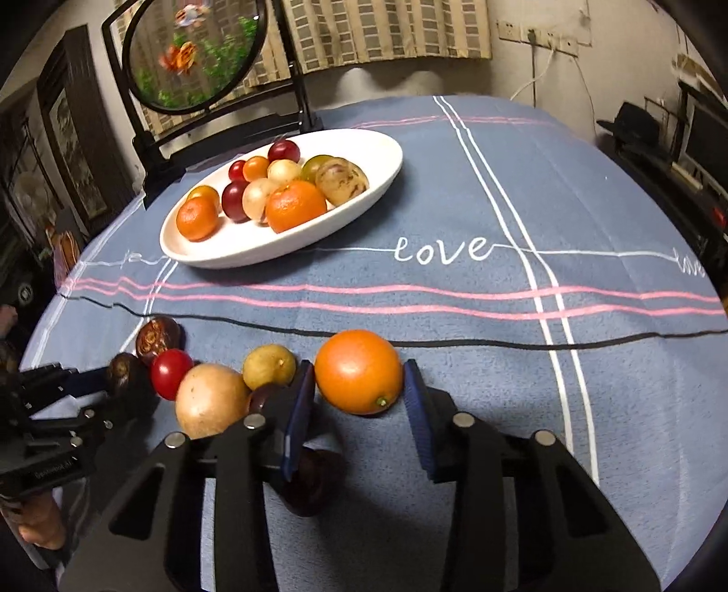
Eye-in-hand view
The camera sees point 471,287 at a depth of 15 cm.
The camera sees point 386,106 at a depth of 43 cm.
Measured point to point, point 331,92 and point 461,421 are 112 cm apart.
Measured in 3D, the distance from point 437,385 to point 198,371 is 12 cm.
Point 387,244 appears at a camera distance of 19 cm.
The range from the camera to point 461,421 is 8 cm.
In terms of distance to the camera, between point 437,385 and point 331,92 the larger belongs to point 331,92.
